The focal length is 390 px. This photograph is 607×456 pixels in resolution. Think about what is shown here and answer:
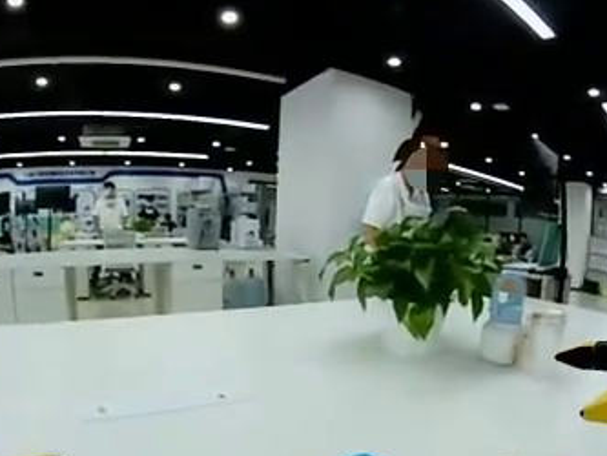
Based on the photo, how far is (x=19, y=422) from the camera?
38.8 cm

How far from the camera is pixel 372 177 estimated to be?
3.288 m

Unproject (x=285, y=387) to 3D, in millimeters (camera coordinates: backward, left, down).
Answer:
(-623, 30, 275)

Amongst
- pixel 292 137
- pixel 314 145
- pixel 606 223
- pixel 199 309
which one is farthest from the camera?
pixel 606 223

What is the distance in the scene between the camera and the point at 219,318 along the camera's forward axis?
1.063 m

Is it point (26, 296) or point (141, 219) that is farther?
point (141, 219)

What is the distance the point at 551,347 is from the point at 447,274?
285 millimetres

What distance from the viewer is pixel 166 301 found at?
2.738 metres

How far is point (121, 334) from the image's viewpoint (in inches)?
33.47

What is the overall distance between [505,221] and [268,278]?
3384mm

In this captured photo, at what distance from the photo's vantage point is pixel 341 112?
10.433 feet

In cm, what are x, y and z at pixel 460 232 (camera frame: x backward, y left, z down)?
(-78.5, -33.9, 0.3)

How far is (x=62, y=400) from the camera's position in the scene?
483 mm

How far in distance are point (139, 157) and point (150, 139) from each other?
32.7 cm

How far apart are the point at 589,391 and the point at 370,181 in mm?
2804

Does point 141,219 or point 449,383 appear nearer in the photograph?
point 449,383

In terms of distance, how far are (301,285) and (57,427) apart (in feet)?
9.764

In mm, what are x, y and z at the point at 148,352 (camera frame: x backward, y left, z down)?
(-747, 334, 263)

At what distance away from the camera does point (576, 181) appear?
4.447 meters

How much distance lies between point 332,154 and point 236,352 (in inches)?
99.67

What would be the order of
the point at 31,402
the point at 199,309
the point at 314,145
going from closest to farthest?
the point at 31,402
the point at 199,309
the point at 314,145

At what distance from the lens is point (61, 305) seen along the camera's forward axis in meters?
2.169

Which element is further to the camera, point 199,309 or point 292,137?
point 292,137
